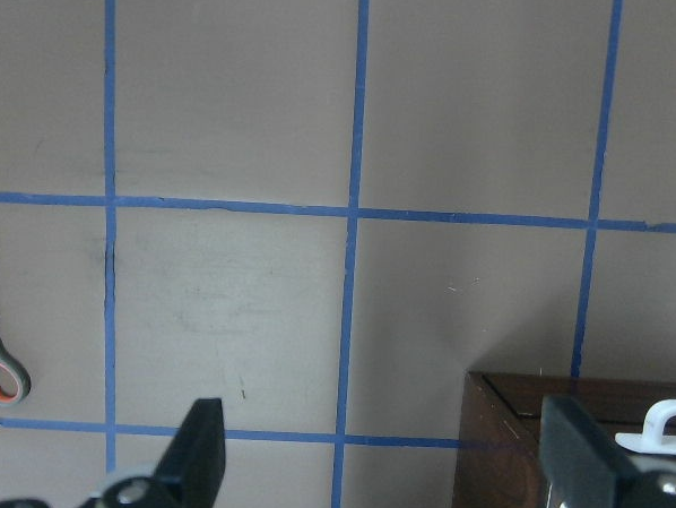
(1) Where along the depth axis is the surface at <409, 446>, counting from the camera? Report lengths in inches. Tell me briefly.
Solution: Depth: 22.0 inches.
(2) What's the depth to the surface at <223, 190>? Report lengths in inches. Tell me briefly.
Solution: Looks like 20.6 inches.
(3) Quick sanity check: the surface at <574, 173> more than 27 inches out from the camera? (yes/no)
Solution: No
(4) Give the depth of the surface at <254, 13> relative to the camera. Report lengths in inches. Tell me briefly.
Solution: About 19.8 inches.
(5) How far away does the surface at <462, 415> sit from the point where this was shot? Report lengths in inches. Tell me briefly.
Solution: About 21.5 inches from the camera.
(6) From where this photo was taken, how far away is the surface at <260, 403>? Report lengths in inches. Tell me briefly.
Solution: Looks like 21.7 inches.
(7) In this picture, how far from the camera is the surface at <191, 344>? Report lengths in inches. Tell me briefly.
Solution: About 21.4 inches.
